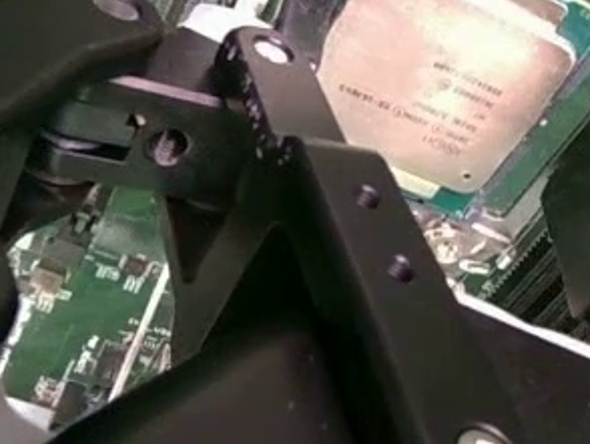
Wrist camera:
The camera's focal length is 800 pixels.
- the cpu seen at (450,97) z distance from camera: 14.2 centimetres
- the point at (336,400) / the cpu seen at (450,97) distance: 8.3 centimetres
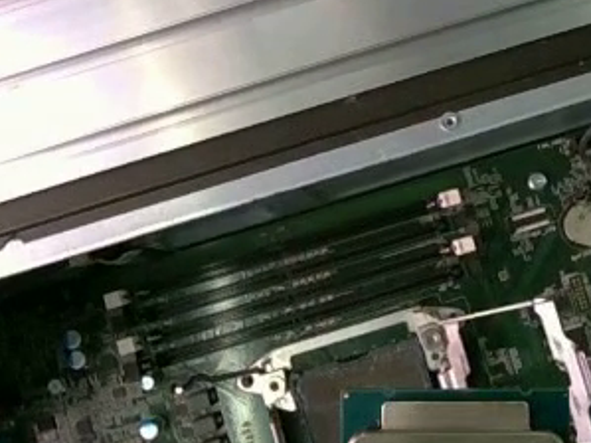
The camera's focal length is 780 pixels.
- the point at (167,400) z distance from camera: 35.5 centimetres
- the point at (167,400) / the point at (232,42) distance: 16.7 centimetres
